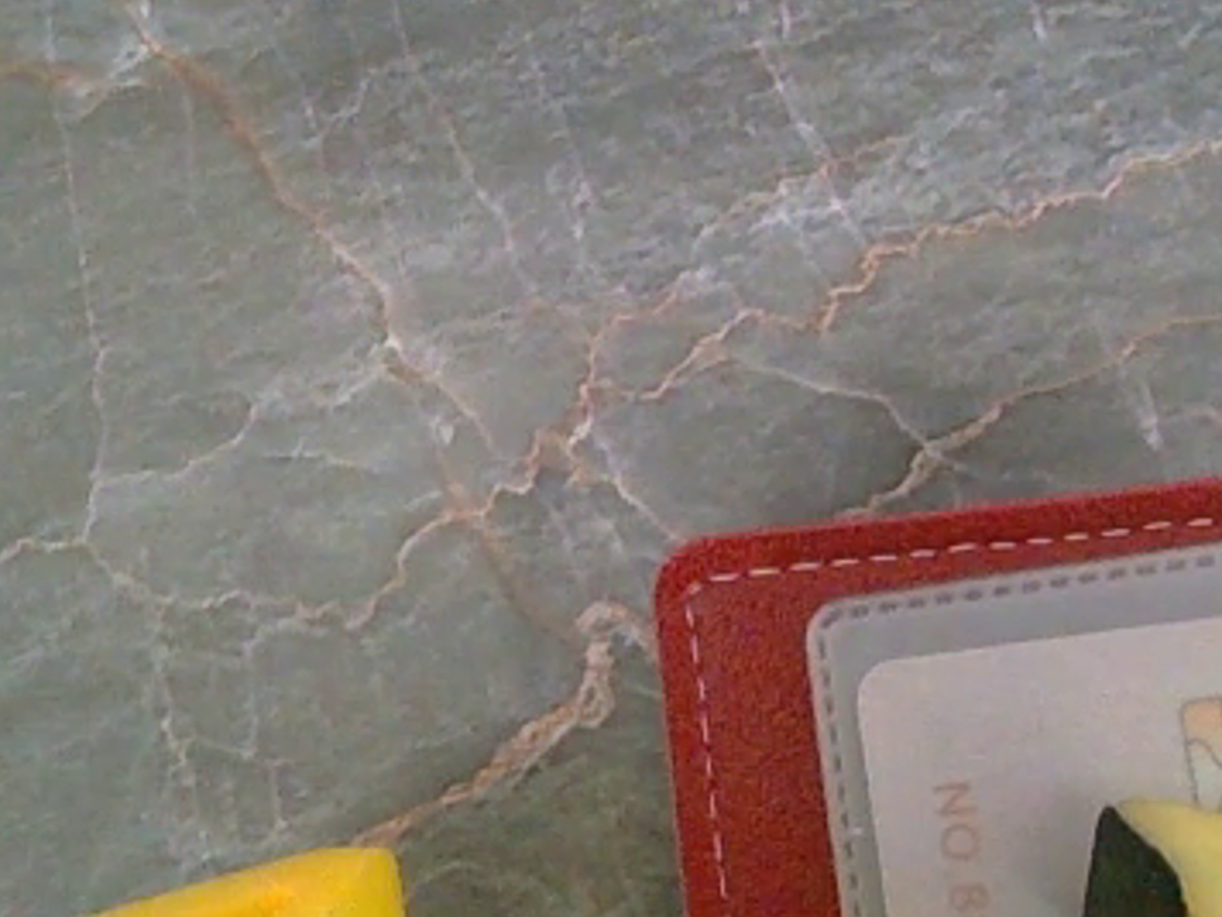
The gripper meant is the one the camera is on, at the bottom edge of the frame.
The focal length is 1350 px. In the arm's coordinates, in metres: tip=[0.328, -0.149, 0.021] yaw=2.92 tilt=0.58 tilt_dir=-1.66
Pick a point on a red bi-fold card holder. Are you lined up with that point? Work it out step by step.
Red bi-fold card holder: at (746, 722)
Going straight down, the gripper lands at: (756, 850)
Offset right in the image ~ -0.001 m
Offset up in the image ~ 0.009 m
Image right, in the arm's axes = (cos(yaw), sin(yaw)) = (cos(2.92), sin(2.92)) = (-0.976, 0.220)
Image up, in the arm's axes = (-sin(yaw), cos(yaw)) = (-0.220, -0.976)
Move = offset right * image right + offset up * image up = -0.001 * (-0.976, 0.220) + 0.009 * (-0.220, -0.976) = (-0.001, -0.009) m
Goal = tip + move = (0.328, -0.149) + (-0.001, -0.009) = (0.327, -0.158) m
Length of the move = sqrt((-0.001)**2 + (-0.009)**2) = 0.009 m
Lined up (within 0.02 m)? 0.009 < 0.02, so yes
